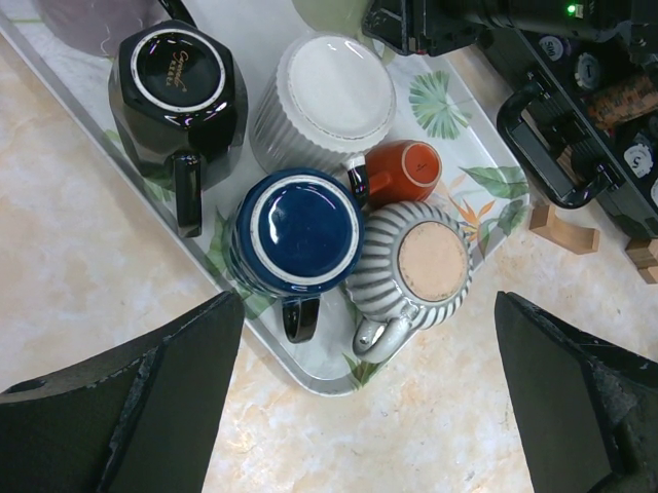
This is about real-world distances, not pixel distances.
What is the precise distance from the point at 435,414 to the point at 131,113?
0.334 meters

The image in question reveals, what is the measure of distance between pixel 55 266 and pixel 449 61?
0.380 metres

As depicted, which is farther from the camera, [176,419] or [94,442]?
[176,419]

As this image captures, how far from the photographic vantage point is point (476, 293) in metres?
0.425

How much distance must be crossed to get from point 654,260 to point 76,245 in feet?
1.880

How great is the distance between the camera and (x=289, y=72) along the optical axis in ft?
0.918

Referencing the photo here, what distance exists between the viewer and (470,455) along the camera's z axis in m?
0.398

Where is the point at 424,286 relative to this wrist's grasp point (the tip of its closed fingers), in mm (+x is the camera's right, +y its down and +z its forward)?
(55, 9, 164)

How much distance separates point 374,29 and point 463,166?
0.517 feet

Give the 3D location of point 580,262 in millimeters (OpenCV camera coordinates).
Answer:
(283, 18, 475)

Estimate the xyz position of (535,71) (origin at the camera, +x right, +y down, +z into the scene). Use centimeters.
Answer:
(20.5, -17.5, 42.3)

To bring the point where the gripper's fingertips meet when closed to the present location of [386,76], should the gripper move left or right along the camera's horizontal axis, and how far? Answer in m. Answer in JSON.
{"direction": "right", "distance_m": 0.027}

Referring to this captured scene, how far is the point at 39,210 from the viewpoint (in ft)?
1.051

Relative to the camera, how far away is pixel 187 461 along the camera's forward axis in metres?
0.108

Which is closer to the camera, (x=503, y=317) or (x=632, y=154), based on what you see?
(x=503, y=317)

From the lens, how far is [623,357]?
0.085m

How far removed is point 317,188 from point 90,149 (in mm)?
175

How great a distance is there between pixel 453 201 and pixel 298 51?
8.48 inches

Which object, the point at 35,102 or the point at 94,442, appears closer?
the point at 94,442

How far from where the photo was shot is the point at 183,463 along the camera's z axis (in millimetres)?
106

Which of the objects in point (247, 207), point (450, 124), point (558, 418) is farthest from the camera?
point (450, 124)

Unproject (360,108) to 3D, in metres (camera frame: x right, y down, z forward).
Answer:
(0.021, -0.091, 0.292)

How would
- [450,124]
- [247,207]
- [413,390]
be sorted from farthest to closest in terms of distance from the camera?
1. [450,124]
2. [413,390]
3. [247,207]

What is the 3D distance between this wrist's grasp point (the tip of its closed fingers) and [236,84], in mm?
172

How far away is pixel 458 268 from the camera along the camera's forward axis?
0.325 m

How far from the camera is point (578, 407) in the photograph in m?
0.086

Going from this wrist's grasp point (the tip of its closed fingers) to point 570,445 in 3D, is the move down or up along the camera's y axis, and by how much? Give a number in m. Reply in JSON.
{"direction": "down", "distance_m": 0.023}
